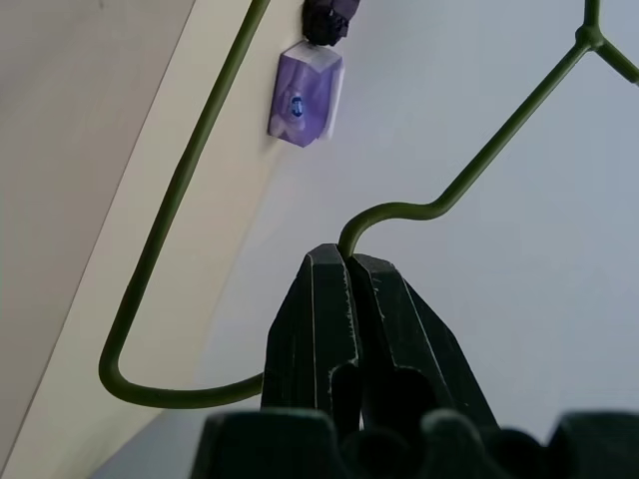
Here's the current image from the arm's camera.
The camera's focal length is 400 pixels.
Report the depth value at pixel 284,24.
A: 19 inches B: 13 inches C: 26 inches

A: 19 inches

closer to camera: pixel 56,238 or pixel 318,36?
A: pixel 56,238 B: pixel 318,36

A: pixel 56,238

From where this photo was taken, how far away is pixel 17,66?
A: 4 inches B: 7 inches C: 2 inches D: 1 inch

B: 7 inches

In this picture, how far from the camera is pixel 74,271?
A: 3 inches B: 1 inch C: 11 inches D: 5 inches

C: 11 inches

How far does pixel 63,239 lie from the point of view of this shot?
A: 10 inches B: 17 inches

A: 10 inches

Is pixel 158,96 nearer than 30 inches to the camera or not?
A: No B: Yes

B: Yes

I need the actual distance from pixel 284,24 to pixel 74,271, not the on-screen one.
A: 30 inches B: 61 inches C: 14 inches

C: 14 inches

